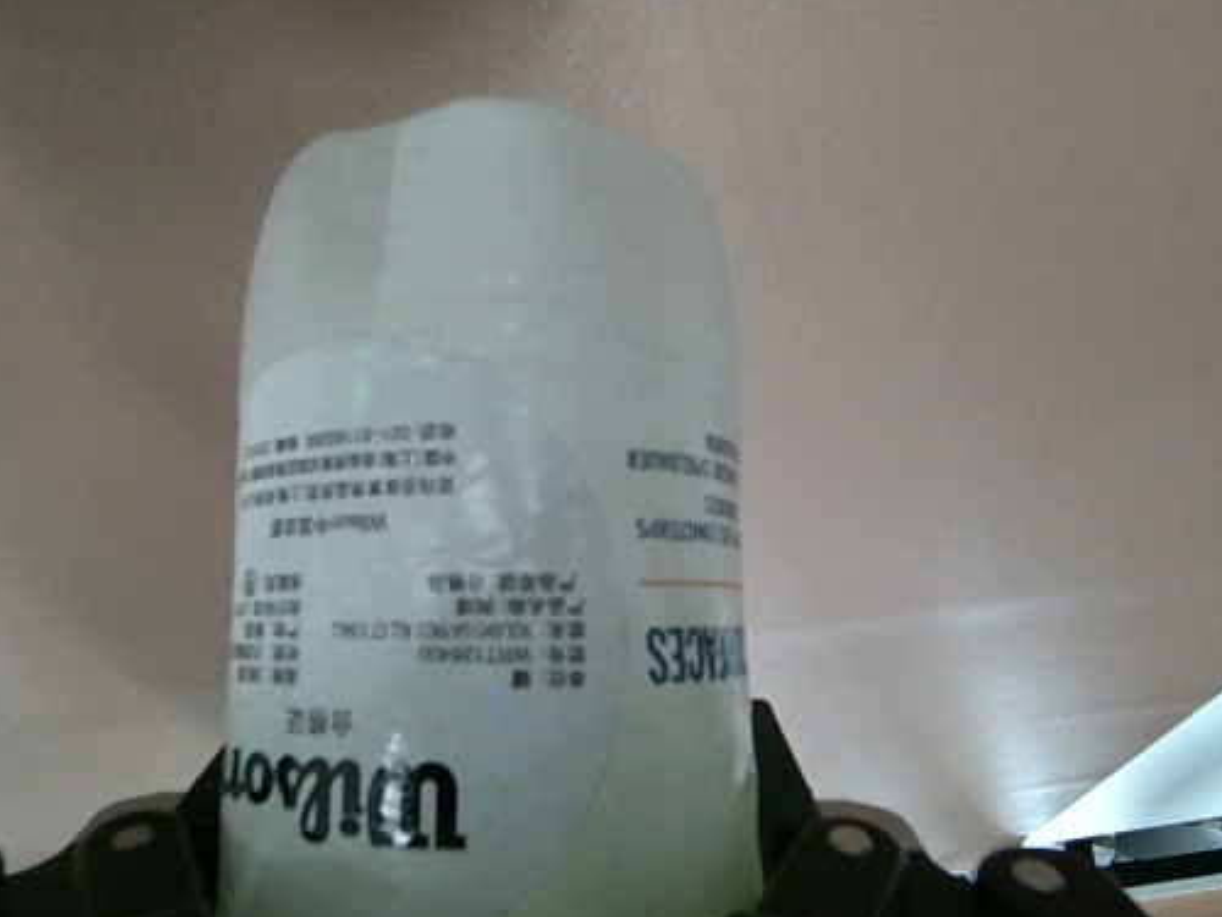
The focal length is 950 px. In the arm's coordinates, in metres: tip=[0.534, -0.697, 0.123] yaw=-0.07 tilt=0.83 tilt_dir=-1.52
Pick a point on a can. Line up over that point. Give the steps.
Can: pixel (480, 546)
Spot straight below the gripper: (465, 255)
Error right in the picture ≈ 0.001 m
Error up in the picture ≈ 0.078 m, after correcting for the viewing angle (in raw pixels, the point is below the landing spot)
Picture right, in the arm's axes = (cos(yaw), sin(yaw)) = (cos(-0.07), sin(-0.07)) = (0.998, -0.070)
Picture up, in the arm's axes = (-sin(yaw), cos(yaw)) = (0.070, 0.998)
Move = error right × picture right + error up × picture up = 0.001 × (0.998, -0.070) + 0.078 × (0.070, 0.998) = (0.006, 0.078) m
Goal = tip + move = (0.534, -0.697) + (0.006, 0.078) = (0.540, -0.619) m
Distance to move = √(0.006² + 0.078²) = 0.078 m
Lined up to begin with (within 0.02 m)? 0.078 ≥ 0.02, so no
